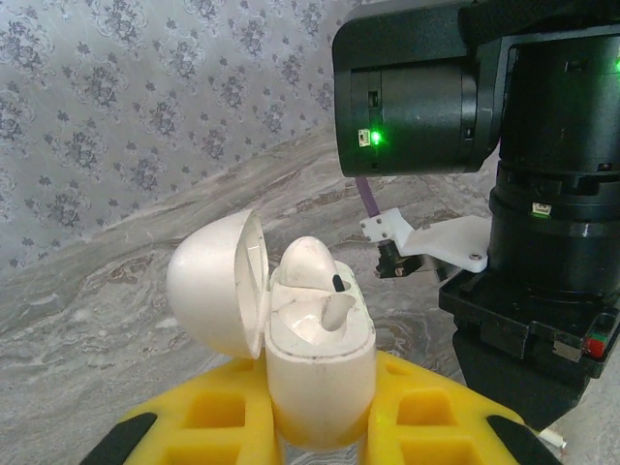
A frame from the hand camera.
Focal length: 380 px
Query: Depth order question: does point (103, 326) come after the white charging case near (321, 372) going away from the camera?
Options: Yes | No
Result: Yes
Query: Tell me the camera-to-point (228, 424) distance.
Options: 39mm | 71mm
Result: 71mm
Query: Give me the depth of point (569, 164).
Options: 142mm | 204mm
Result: 142mm
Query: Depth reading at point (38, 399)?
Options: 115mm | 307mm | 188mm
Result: 307mm
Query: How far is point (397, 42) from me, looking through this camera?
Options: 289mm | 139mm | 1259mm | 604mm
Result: 139mm
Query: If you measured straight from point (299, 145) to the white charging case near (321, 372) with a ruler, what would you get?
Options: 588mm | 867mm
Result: 588mm
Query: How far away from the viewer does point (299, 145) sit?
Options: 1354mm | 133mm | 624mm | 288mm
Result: 624mm
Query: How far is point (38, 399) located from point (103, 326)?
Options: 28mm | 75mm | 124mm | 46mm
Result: 75mm
